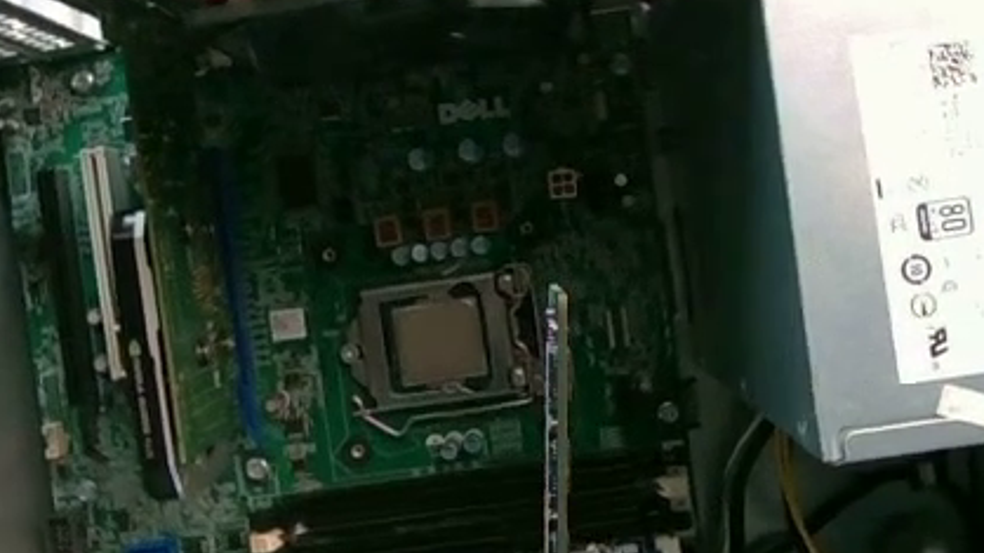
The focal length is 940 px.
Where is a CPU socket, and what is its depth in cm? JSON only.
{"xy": [446, 344], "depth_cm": 34.8}
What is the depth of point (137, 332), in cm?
28.4
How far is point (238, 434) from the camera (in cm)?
35.4
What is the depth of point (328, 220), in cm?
35.3
